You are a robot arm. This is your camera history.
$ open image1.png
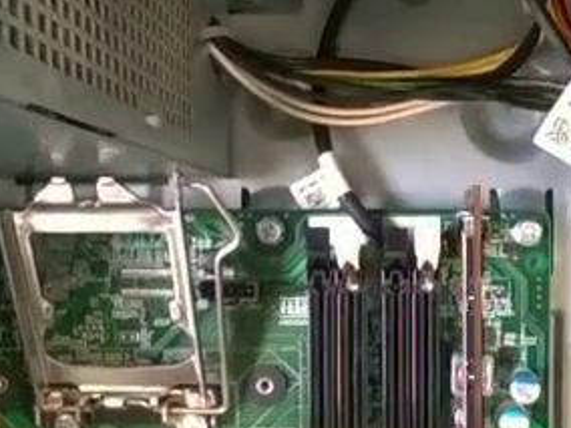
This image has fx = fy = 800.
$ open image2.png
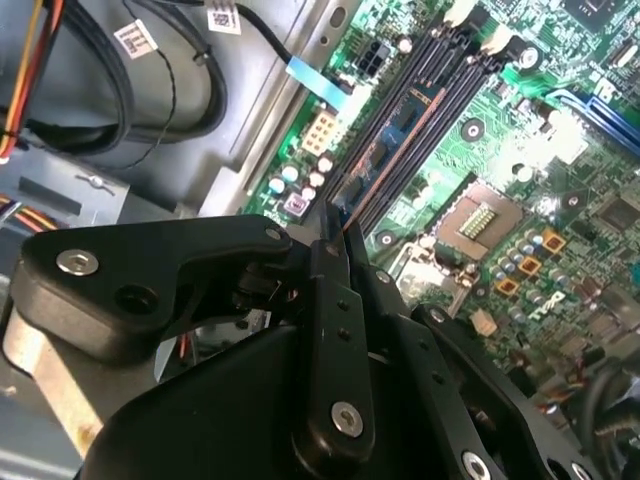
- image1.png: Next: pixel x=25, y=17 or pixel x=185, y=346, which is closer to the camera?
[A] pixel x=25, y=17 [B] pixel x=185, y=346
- A
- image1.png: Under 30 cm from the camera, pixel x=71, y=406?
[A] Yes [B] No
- A
